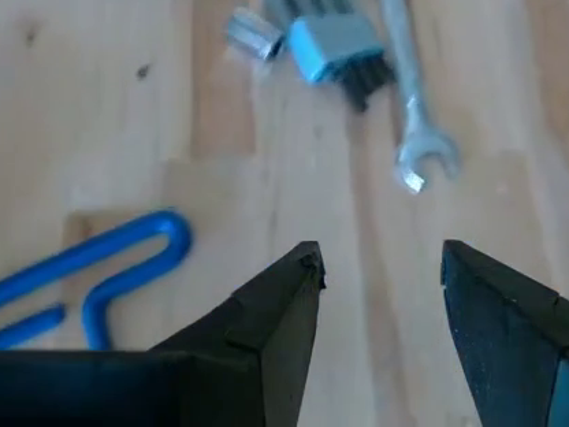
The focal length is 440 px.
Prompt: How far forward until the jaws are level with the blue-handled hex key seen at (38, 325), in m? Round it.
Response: 0.05 metres from the fingertips.

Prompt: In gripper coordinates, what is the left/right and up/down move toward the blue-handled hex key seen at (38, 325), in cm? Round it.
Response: The gripper should go 14 centimetres to the left and 6 centimetres down.

